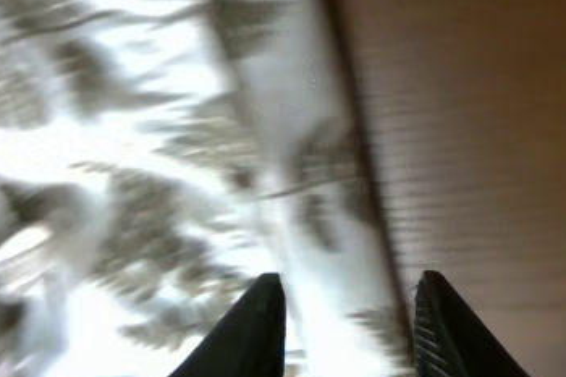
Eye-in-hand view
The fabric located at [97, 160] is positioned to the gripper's left.
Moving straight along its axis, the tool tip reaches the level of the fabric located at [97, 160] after 0.08 m.
